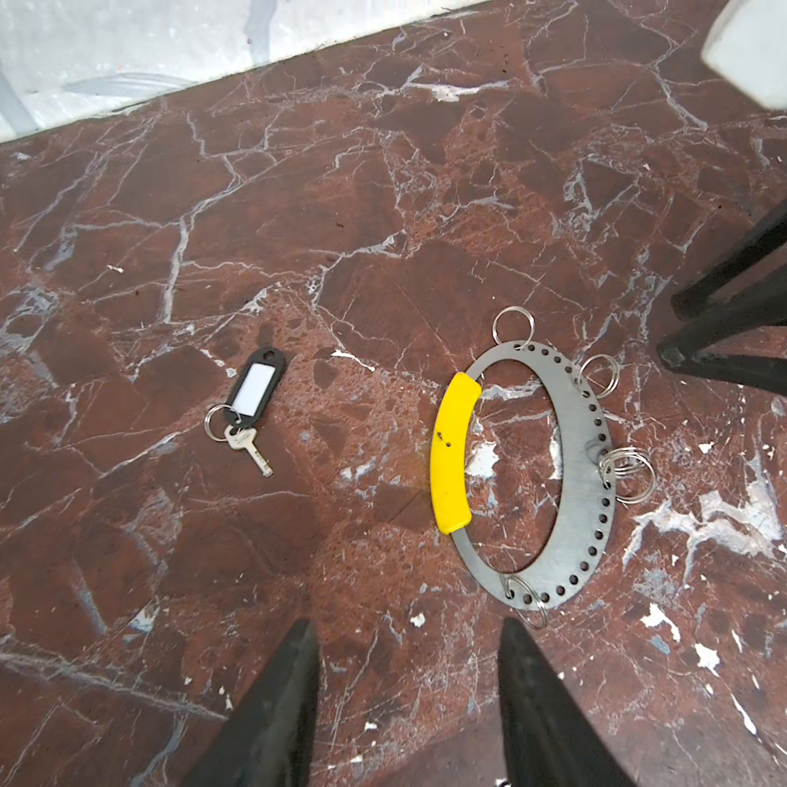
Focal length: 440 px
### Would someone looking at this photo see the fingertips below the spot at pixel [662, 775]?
no

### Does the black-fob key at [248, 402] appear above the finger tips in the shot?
yes

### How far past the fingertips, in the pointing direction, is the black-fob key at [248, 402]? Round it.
0.15 m

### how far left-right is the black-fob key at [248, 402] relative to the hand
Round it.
0.08 m left

